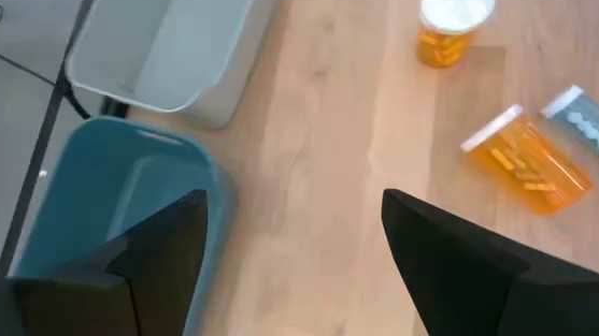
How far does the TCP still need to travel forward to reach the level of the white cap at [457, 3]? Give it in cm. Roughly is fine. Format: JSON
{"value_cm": 15}
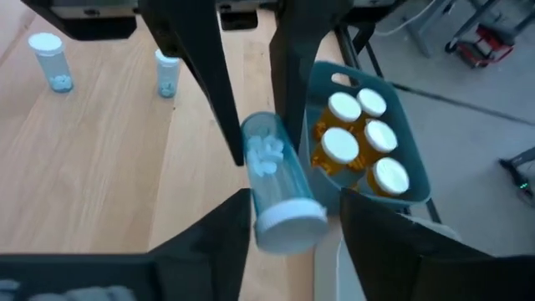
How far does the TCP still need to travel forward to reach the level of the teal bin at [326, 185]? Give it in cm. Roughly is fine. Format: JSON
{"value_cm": 15}
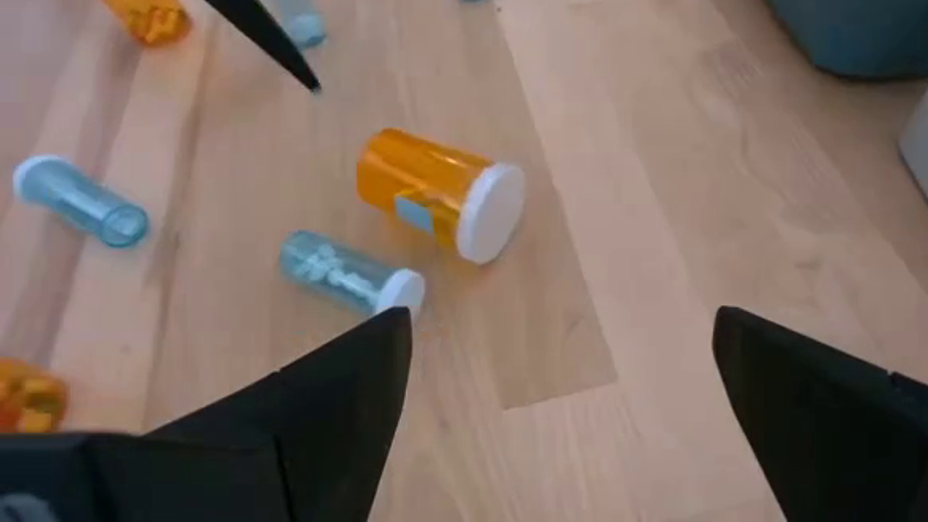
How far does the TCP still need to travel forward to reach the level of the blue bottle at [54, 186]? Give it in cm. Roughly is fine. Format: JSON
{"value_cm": 14}
